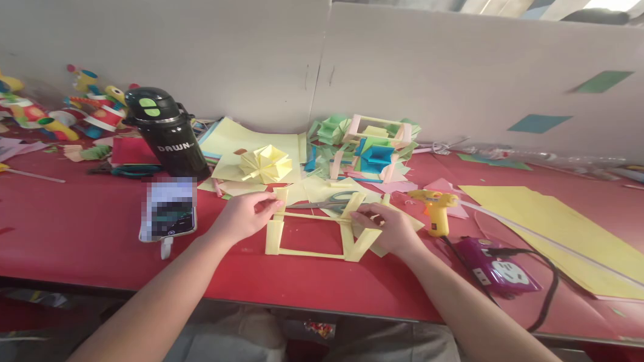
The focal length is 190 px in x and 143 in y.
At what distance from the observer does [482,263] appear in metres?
0.337

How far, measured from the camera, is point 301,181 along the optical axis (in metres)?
0.454

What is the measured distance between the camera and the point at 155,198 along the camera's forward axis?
0.312m

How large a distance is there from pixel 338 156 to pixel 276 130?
11.19 inches

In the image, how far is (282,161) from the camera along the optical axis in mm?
389

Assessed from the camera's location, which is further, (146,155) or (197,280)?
(146,155)

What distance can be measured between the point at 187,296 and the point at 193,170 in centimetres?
30.2

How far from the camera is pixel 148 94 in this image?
0.268 metres

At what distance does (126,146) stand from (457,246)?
73.0 cm

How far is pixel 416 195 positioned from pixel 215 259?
40.5 cm

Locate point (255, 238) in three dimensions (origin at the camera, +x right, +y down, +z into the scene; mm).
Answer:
(-115, 133, 310)

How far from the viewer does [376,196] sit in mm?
462

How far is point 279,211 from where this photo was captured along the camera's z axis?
354 mm

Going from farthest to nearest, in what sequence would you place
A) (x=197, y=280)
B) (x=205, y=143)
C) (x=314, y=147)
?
(x=314, y=147) → (x=205, y=143) → (x=197, y=280)

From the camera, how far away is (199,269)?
212 millimetres

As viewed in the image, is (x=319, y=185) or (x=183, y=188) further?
(x=319, y=185)

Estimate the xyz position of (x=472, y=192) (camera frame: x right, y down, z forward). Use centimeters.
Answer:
(37.5, 4.1, 54.7)

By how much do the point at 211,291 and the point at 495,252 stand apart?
43.0cm

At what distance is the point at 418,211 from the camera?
436 millimetres

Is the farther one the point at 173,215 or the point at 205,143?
the point at 205,143

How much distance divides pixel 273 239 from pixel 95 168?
507 millimetres

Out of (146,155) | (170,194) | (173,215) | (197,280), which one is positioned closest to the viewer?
(197,280)

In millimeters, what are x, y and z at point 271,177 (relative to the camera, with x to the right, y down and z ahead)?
(-111, -11, 403)
